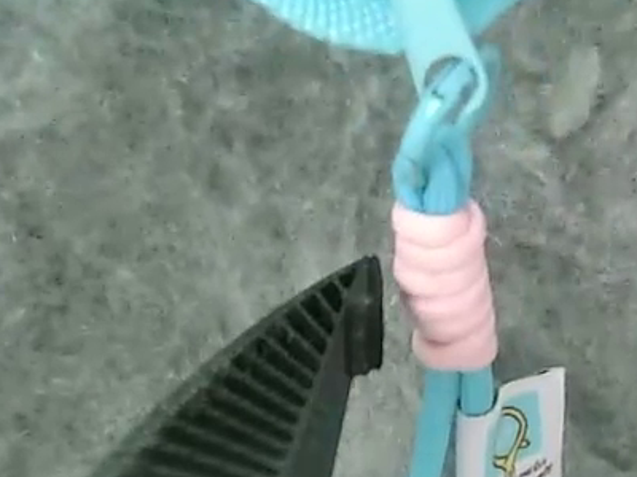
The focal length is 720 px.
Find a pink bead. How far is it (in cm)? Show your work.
Position in the image: (446, 282)
Opposite edges: (402, 291), (489, 281)
Span in pixels = √((489 − 402)² + (291 − 281)²) = 88 px
Physical span ≈ 1.5 cm
Depth = focal length × physical span ÷ span in pixels = 720 × 1.5 ÷ 88 = 12.3 cm
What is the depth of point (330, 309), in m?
0.116
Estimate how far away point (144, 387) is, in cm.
16.6
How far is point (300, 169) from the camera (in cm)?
17.3
